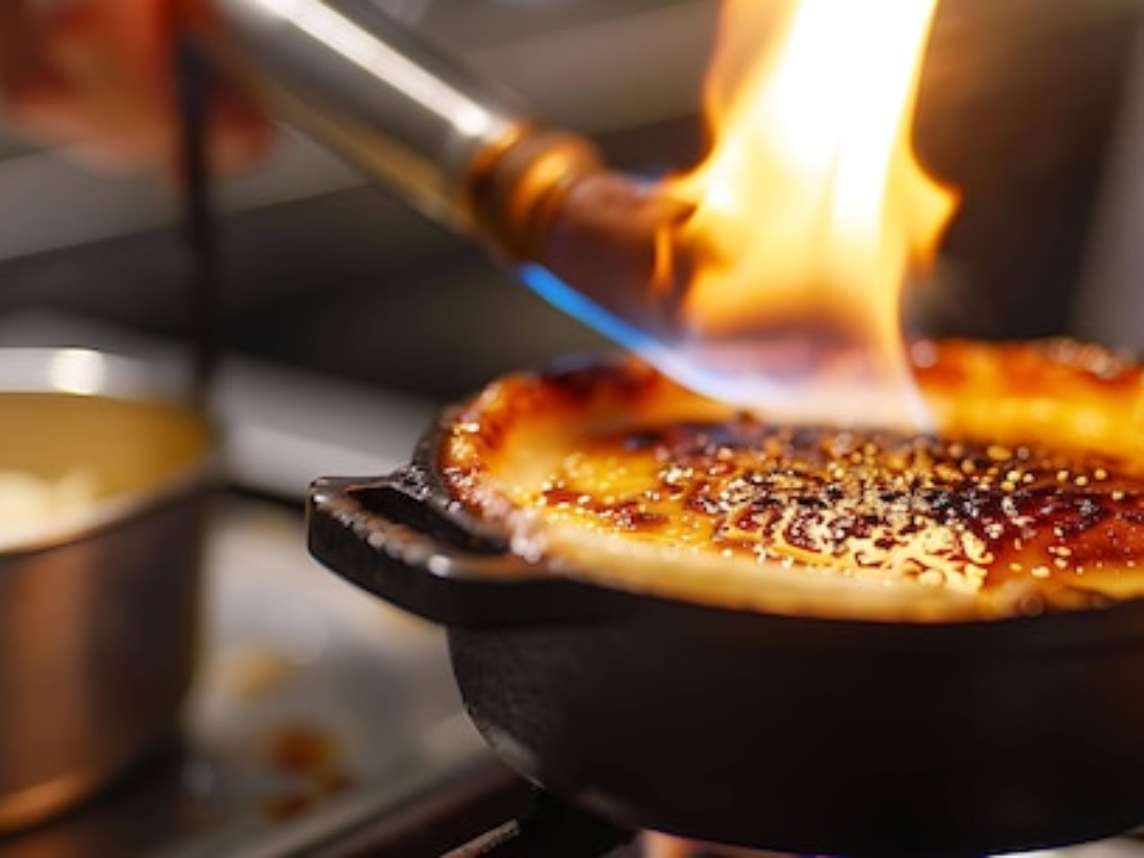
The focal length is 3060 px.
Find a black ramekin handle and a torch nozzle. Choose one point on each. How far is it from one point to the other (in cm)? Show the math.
Black ramekin handle: pixel (427, 556), depth ≈ 36.4 cm
Torch nozzle: pixel (587, 234), depth ≈ 43.8 cm
Difference across the image ≈ 4.4 cm
Depth difference = 43.8 − 36.4 = 7.4 cm
Total distance = √(difference across the image² + depth difference²) = √(4.4² + 7.4²) = 8.6 cm
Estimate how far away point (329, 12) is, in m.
0.49
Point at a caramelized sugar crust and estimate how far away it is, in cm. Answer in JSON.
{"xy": [904, 503], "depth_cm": 40.7}
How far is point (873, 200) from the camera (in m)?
0.43
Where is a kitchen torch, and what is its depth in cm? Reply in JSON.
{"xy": [436, 133], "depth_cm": 46.8}
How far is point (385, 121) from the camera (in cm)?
47.6
